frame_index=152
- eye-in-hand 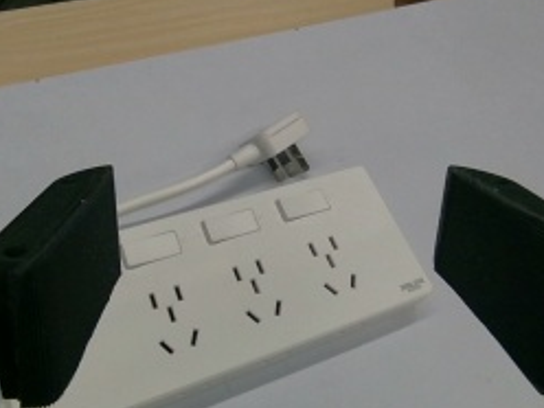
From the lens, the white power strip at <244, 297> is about 23.9 centimeters away.
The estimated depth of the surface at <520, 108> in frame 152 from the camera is 37.5 centimeters.
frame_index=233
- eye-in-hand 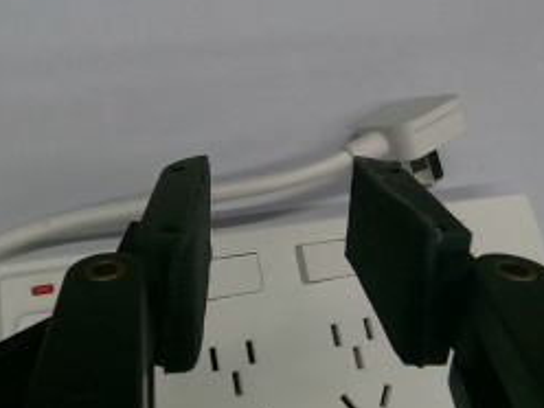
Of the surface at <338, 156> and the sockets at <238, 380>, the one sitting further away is the surface at <338, 156>.
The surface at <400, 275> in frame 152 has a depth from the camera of 25.9 centimeters.
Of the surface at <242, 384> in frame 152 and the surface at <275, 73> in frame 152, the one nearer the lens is the surface at <242, 384> in frame 152.
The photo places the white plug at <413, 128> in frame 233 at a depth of 19.0 centimeters.
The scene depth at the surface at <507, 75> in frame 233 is 25.4 centimeters.
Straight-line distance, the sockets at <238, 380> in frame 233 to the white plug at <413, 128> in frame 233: 11.5 centimeters.
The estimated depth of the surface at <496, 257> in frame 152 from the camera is 9.1 centimeters.
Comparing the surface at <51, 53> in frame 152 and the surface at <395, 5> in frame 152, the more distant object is the surface at <395, 5> in frame 152.
